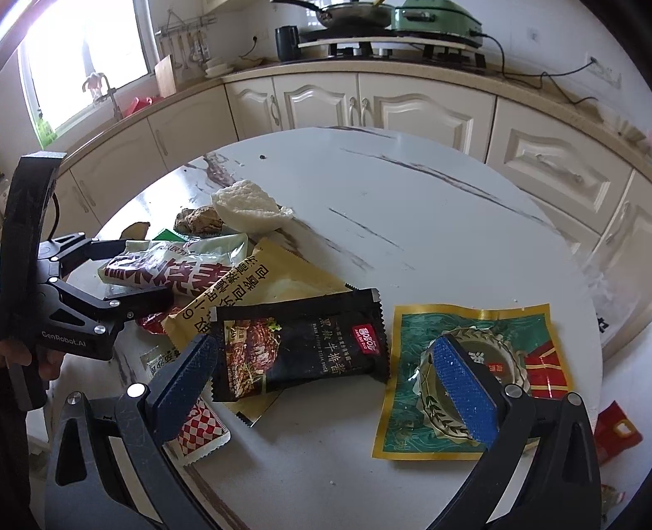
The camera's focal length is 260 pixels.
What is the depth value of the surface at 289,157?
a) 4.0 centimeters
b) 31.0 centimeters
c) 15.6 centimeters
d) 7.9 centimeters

b) 31.0 centimeters

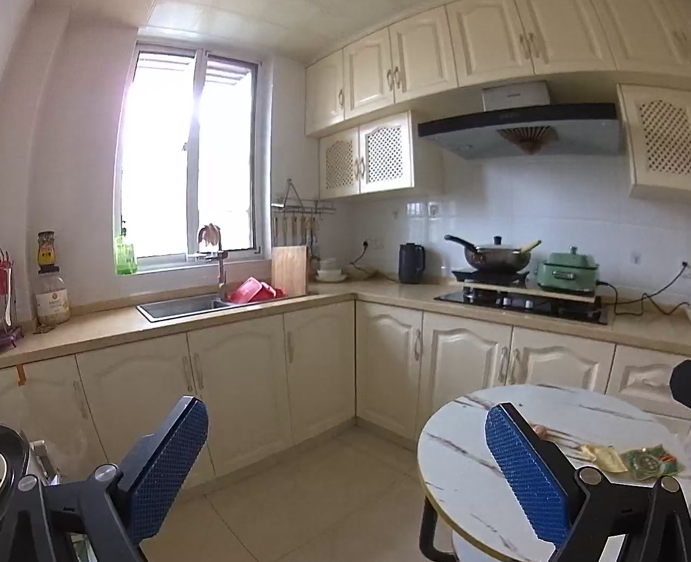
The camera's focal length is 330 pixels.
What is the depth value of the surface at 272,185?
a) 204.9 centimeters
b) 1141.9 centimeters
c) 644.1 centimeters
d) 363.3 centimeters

a) 204.9 centimeters

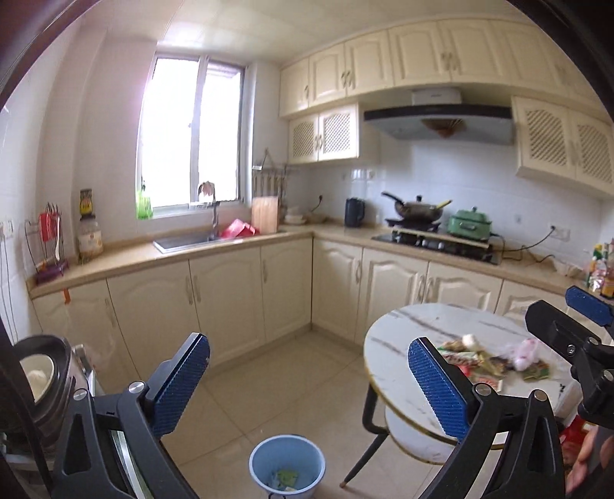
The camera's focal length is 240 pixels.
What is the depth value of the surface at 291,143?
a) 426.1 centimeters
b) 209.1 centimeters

b) 209.1 centimeters

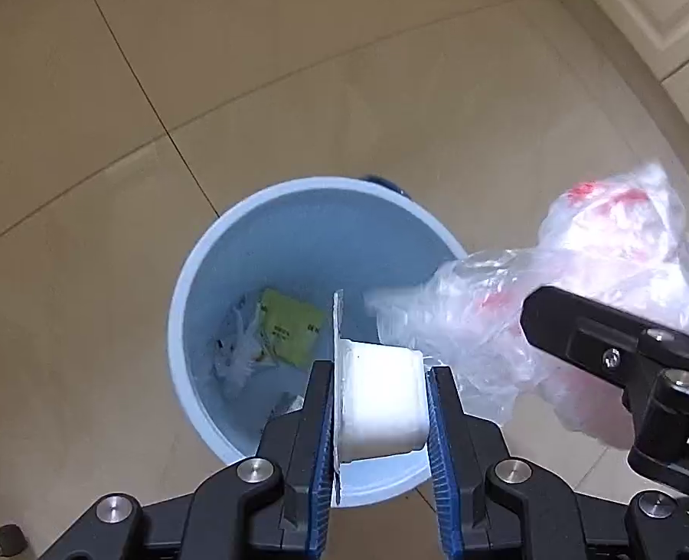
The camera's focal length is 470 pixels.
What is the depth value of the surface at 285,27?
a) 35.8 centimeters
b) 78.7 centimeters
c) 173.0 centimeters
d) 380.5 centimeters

b) 78.7 centimeters

